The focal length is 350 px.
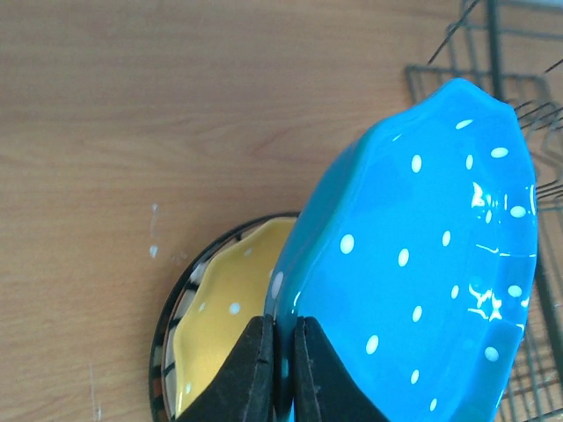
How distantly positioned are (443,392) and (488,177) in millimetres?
117

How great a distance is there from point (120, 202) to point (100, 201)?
1.4cm

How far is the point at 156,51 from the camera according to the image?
29.5 centimetres

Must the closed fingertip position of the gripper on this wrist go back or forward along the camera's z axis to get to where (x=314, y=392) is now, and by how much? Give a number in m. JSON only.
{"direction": "back", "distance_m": 0.039}

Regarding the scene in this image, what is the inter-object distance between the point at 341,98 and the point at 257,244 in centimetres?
18.4

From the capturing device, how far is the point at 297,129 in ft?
1.050

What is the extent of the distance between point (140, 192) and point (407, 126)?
0.703 feet

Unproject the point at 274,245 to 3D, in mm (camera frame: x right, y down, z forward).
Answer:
(-3, 24, 249)

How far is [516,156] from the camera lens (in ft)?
0.547

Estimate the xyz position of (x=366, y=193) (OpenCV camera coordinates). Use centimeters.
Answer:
(3.0, -0.6, 11.9)

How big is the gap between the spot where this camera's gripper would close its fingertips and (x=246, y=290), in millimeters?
151

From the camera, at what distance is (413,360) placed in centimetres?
15.8

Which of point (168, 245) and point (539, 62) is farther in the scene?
point (539, 62)

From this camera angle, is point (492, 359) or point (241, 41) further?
point (241, 41)

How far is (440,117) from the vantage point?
0.138 m

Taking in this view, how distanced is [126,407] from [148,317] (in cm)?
6.1

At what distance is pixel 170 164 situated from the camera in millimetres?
280

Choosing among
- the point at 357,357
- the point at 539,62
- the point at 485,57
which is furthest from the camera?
the point at 539,62

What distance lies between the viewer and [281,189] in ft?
0.999

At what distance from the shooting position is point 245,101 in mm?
311

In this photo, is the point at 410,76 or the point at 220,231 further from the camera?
the point at 410,76

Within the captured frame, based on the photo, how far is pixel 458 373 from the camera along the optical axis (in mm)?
191

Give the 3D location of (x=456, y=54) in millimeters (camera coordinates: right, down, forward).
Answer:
(208, -184, 399)

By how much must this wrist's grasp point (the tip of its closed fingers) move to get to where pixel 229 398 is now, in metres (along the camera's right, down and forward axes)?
(-0.009, -0.005, -0.040)

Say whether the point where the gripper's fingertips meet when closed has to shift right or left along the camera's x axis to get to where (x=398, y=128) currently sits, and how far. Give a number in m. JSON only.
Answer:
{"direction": "right", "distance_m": 0.038}

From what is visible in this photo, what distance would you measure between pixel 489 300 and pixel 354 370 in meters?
0.118

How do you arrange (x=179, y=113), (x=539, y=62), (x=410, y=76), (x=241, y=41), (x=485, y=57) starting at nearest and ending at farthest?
(x=179, y=113)
(x=241, y=41)
(x=410, y=76)
(x=485, y=57)
(x=539, y=62)
